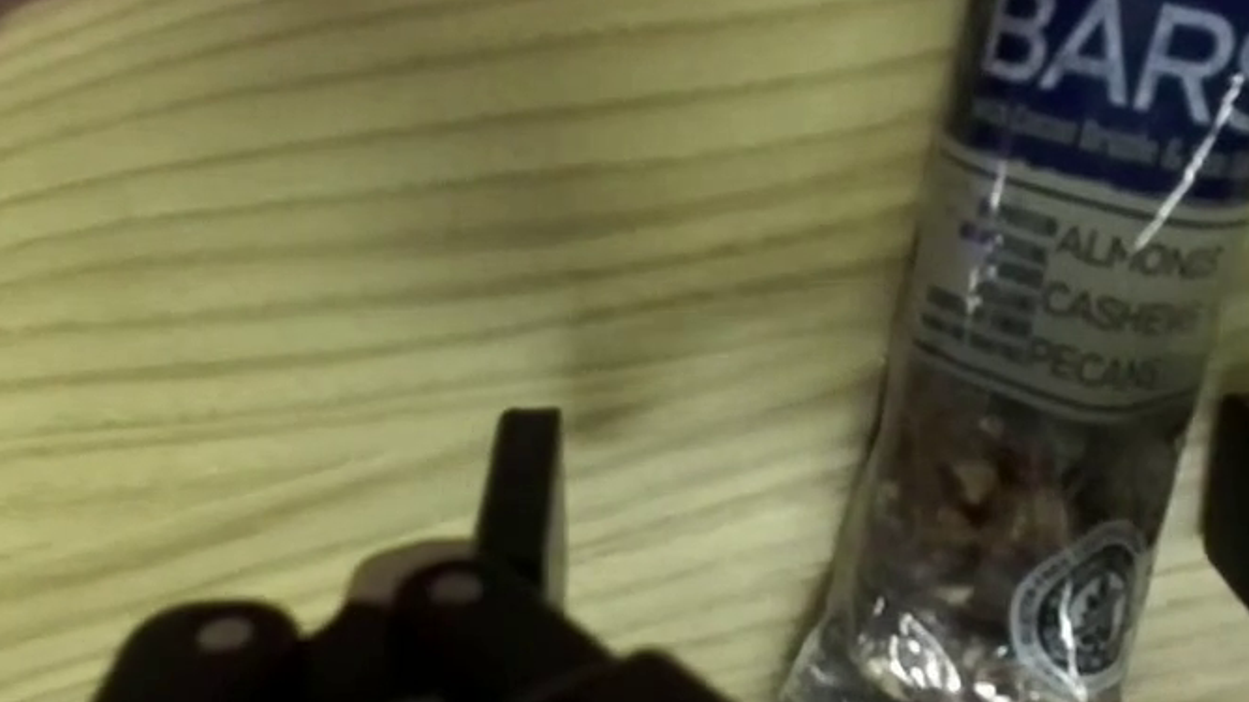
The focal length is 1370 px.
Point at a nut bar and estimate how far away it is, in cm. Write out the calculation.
Location: (1055, 272)
Endpoints: (935, 148), (1239, 241)
Size in pixels = √((1239 − 935)² + (241 − 148)²) = 318 px
Physical size ≈ 3.3 cm
Depth = focal length × physical size ÷ size in pixels = 1370 × 3.3 ÷ 318 = 14.2 cm
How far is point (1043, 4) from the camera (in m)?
0.137
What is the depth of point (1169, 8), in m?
0.132
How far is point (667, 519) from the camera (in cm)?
18.4
